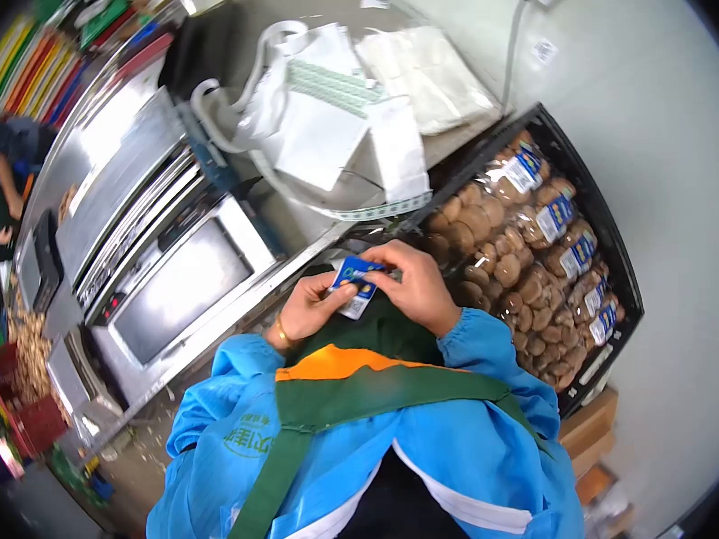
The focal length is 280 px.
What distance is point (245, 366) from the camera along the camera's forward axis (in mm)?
315

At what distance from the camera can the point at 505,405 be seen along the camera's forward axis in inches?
7.97

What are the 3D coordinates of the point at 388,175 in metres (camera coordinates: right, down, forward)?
(0.053, -0.172, 0.484)

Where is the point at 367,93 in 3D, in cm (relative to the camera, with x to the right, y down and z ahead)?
(1.8, -38.1, 50.9)

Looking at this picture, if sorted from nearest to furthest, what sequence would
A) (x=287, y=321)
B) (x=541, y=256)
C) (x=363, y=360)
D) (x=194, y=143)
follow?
(x=363, y=360) → (x=287, y=321) → (x=194, y=143) → (x=541, y=256)

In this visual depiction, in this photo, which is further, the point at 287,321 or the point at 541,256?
the point at 541,256

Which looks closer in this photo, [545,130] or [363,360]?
[363,360]

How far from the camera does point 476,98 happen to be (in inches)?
18.20

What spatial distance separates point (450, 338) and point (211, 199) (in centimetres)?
43.2

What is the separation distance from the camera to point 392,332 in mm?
371

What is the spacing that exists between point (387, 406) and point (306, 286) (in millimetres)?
213

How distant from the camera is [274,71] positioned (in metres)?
0.481

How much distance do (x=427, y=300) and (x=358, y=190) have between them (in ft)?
1.083

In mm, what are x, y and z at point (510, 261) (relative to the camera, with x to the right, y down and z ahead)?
(262, -12, 428)

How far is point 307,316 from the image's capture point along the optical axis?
0.345 meters

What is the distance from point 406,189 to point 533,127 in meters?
0.302

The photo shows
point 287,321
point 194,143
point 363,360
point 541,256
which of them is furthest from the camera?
point 541,256

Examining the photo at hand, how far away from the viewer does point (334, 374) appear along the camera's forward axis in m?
0.226

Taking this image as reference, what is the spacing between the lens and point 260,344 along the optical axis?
1.093 ft

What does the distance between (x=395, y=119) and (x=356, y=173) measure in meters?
0.138

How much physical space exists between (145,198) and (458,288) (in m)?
0.598

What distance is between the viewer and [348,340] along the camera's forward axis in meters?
0.367
